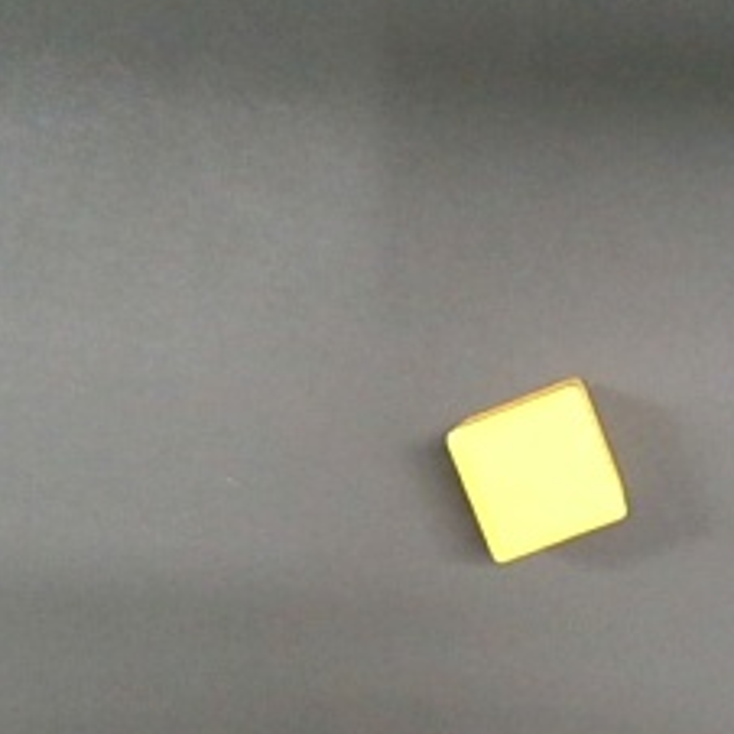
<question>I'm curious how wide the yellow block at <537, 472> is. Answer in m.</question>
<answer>0.051 metres.</answer>
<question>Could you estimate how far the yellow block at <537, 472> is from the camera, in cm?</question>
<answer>44.1 centimetres.</answer>
